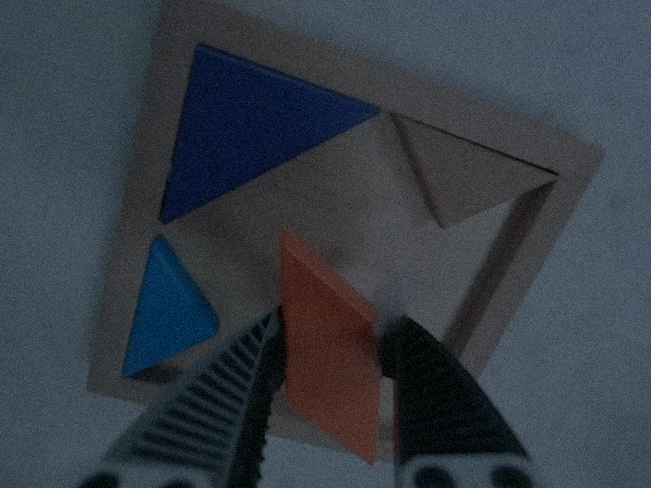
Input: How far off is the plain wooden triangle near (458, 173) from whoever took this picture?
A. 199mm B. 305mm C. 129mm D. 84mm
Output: C
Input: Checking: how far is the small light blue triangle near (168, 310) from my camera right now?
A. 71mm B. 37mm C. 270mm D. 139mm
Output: D
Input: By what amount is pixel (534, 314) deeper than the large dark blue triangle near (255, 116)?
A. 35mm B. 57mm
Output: A
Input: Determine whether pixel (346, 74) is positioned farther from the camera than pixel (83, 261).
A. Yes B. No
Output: B
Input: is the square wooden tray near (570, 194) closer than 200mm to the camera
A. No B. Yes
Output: B
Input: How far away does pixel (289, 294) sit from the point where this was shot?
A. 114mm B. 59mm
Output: A
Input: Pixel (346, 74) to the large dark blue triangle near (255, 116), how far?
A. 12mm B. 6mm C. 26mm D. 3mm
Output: C
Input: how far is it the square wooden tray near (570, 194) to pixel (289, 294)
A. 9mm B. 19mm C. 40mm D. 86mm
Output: D
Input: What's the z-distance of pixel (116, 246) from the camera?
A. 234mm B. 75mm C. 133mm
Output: C
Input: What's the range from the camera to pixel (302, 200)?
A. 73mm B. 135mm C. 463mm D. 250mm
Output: B
